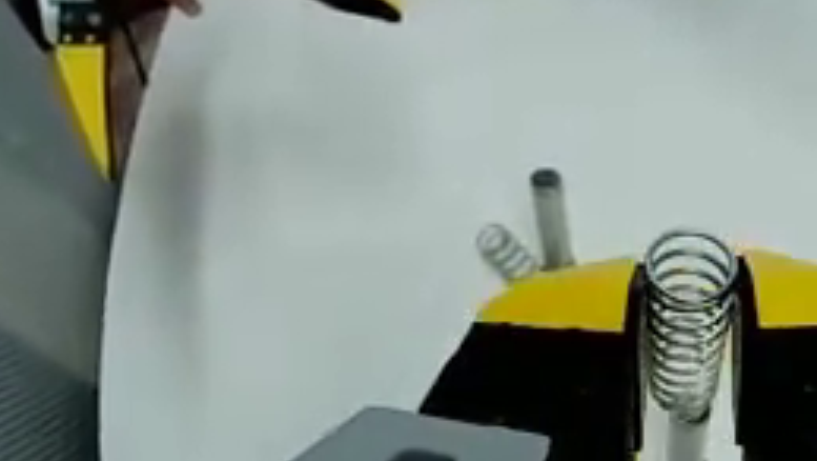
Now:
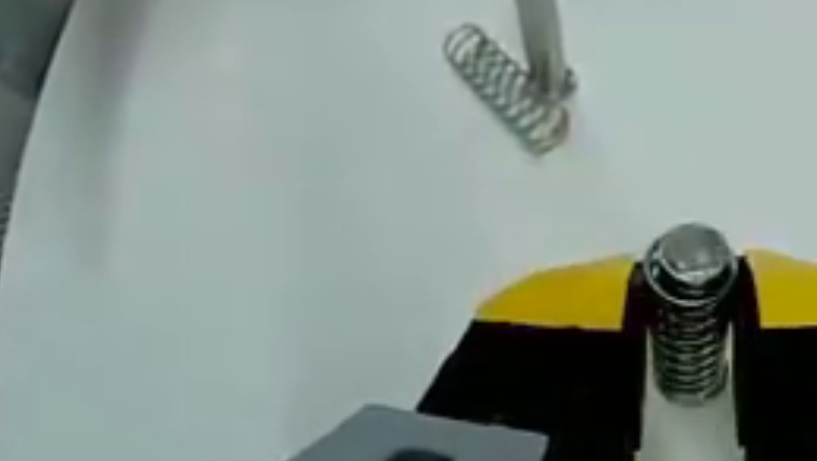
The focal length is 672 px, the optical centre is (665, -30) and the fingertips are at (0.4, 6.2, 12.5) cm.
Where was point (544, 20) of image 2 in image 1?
[559, 239]
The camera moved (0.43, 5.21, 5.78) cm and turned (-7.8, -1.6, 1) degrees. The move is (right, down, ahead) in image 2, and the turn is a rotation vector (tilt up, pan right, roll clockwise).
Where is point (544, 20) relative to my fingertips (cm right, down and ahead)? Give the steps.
Same point in image 1: (559, 239)
Lens distortion: too large to triangulate
Depth ≈ 19.3 cm
Right of the camera = (x − centre x) × depth ÷ focal length = (544 − 665) × 19.3 ÷ 672 = -3.5 cm
Down from the camera = (y − centre y) × depth ÷ focal length = (20 − (-30)) × 19.3 ÷ 672 = 1.4 cm
From the fingertips = (right, down, depth) − fingertips = (-3.5, 1.4, 19.3) − (0.4, 6.2, 12.5) = (-3.9, -4.8, 6.8) cm
Would the fingertips close on that exact spot? no
